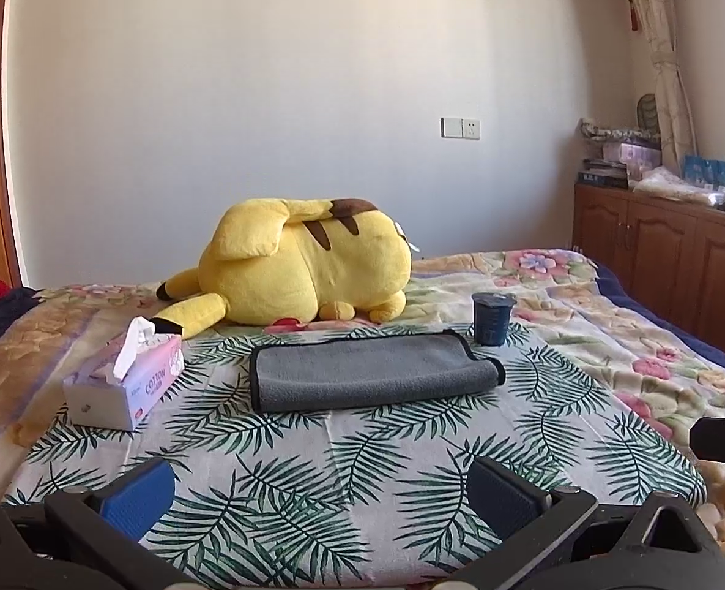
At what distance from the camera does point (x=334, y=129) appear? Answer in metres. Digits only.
1.727
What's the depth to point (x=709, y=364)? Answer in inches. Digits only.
25.0
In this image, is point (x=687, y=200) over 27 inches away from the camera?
Yes
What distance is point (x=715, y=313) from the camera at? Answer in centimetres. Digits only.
115.1
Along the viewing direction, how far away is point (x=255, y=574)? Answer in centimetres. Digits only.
25.4
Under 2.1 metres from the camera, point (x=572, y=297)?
Yes
